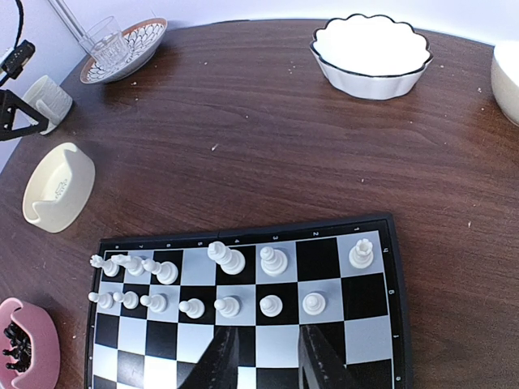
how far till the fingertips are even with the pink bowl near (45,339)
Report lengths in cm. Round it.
Measured along the approach axis, the fingertips are short of the pink bowl near (45,339) by 6cm.
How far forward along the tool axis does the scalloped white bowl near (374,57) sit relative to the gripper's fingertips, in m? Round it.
Depth-wise, along the approach, the scalloped white bowl near (374,57) lies in front of the fingers by 0.28m.
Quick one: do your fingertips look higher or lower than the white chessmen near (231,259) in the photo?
In the photo, the fingertips appear lower than the white chessmen near (231,259).
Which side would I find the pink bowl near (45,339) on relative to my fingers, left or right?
Aligning the TCP with the pink bowl near (45,339) requires a shift to the left.
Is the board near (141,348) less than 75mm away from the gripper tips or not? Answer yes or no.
No.
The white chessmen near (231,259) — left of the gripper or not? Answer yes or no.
Yes.
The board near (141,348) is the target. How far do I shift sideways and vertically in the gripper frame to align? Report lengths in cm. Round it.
The in-plane displacement from the gripper axis to the board near (141,348) amounts to 10cm to the left and 11cm down.
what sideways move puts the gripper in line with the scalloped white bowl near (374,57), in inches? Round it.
The lateral move that lines the hand up with the scalloped white bowl near (374,57) is 5in to the right.
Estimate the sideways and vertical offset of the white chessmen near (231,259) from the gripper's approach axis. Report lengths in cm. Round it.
Aligning the claw with the white chessmen near (231,259) in gripper coordinates takes 3cm to the left and 4cm down.
